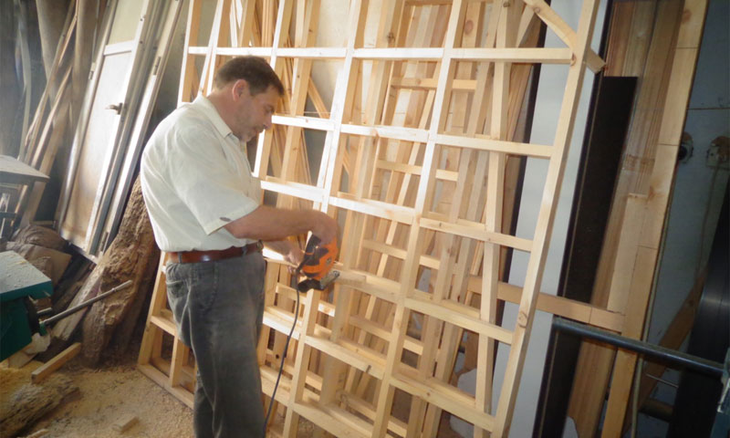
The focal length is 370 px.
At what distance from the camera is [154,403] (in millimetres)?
2406

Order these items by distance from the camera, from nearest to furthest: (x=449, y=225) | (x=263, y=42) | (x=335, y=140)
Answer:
(x=449, y=225) < (x=335, y=140) < (x=263, y=42)

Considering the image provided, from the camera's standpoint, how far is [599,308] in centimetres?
165

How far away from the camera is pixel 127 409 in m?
2.35

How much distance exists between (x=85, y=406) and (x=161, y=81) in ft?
8.05

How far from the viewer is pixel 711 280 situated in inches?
64.6

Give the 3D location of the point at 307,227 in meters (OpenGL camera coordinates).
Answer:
(-0.24, -0.04, -1.56)

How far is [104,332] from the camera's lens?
8.63ft

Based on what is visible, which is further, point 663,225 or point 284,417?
point 284,417

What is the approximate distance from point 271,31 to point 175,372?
2310 mm

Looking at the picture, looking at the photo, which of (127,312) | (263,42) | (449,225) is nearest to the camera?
(449,225)

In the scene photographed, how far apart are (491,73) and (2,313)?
6.90 feet

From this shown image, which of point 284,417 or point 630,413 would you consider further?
point 284,417

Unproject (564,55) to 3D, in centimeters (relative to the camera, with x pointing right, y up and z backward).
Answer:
(69, 57, -130)

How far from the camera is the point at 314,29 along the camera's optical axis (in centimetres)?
202

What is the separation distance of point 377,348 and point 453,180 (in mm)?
1079

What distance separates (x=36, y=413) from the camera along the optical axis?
2121mm

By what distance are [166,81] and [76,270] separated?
1949 millimetres

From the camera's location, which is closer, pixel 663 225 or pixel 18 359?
pixel 663 225

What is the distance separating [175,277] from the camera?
1.61 m

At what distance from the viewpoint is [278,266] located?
7.26 feet

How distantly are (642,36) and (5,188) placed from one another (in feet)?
16.1

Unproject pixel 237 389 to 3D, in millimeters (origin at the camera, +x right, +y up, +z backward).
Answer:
(-538, -719, -1579)
